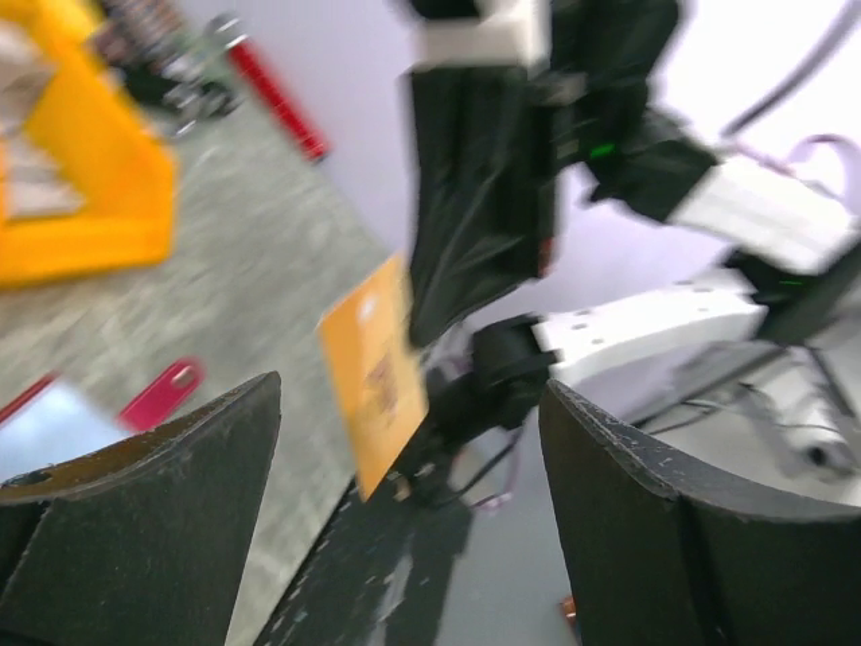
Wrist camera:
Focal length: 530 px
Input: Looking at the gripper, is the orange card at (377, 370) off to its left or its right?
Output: left
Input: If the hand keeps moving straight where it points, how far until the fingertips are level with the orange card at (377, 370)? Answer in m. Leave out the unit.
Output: 0.033
